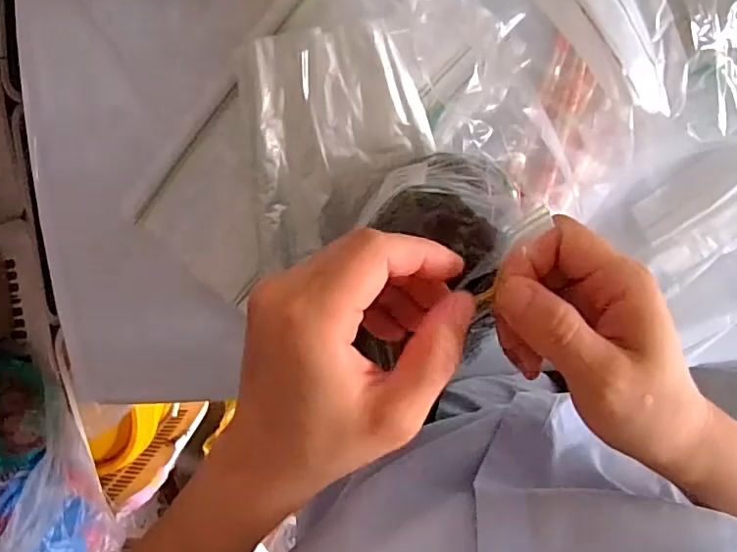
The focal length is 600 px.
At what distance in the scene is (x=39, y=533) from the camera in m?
0.694

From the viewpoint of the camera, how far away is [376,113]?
37.5cm

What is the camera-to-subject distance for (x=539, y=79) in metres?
0.375

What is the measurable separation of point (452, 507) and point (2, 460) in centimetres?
76.5

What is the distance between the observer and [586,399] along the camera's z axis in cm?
22.0

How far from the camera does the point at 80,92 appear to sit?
0.406 meters

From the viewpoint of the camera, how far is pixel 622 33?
25.3 cm

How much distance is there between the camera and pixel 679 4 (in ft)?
0.834

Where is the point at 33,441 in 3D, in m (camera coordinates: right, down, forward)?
(-0.473, 0.228, 0.730)

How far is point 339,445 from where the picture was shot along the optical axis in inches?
8.86

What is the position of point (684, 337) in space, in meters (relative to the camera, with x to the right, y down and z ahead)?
(0.237, 0.041, 0.402)

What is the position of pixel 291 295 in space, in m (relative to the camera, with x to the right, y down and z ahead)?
(-0.028, 0.007, 0.218)

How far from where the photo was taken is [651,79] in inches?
10.54
